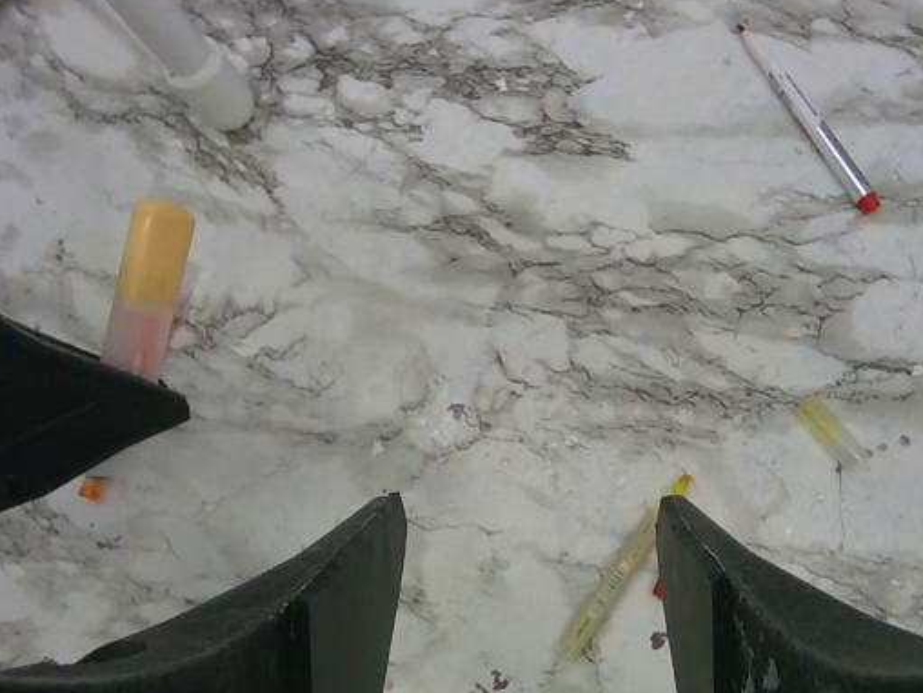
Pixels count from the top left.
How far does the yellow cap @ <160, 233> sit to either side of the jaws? Left by 15.4 centimetres
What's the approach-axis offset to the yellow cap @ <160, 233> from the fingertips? 16.4 centimetres
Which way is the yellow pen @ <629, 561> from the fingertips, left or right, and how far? Right by 4.1 centimetres
